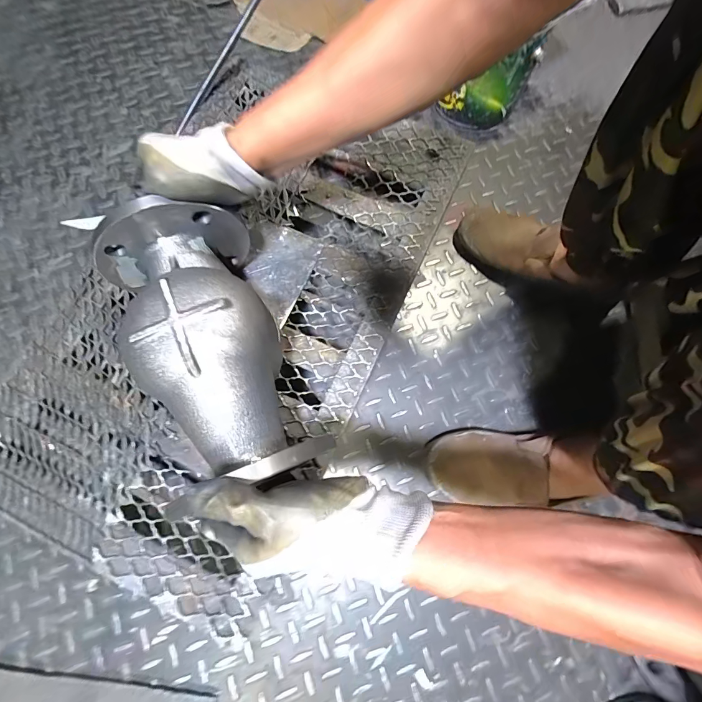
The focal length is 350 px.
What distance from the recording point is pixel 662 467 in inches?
8.36

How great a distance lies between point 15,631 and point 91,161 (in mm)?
727

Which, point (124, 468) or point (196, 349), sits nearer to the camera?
point (196, 349)

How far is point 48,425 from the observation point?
42.5 cm

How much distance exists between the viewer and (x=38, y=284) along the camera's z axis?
572mm

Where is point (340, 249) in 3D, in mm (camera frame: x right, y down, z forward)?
(-14, -139, 487)

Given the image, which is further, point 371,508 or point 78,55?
point 78,55

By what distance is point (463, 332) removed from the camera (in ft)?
1.82

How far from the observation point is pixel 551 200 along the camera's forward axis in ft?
2.03

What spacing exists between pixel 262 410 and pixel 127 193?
538mm

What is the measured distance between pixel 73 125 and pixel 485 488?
0.94 m

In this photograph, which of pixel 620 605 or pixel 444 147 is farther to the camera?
pixel 444 147

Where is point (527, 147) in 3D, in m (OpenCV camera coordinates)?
(0.326, -0.376, 0.655)

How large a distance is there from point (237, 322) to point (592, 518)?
0.31m

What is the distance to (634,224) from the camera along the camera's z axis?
255mm

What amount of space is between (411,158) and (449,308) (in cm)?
23.2

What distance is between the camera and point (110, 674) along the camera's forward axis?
0.44m

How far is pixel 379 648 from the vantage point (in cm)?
45.1

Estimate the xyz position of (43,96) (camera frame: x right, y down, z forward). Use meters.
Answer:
(-0.596, -0.494, 0.686)

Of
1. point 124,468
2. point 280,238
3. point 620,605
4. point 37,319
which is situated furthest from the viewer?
point 37,319

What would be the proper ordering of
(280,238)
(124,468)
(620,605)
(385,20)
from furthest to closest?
(280,238)
(124,468)
(385,20)
(620,605)

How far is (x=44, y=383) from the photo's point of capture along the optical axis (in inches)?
17.12

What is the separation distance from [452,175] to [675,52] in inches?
12.94
